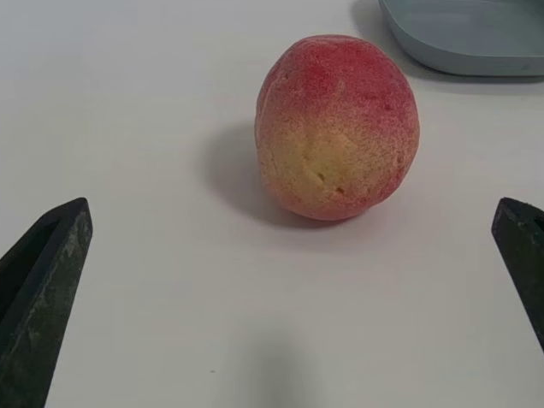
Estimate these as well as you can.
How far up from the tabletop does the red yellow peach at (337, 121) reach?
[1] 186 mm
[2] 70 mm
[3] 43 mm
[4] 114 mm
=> 2
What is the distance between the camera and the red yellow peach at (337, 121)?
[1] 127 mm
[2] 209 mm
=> 2
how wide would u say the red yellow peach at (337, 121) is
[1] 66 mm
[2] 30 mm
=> 1
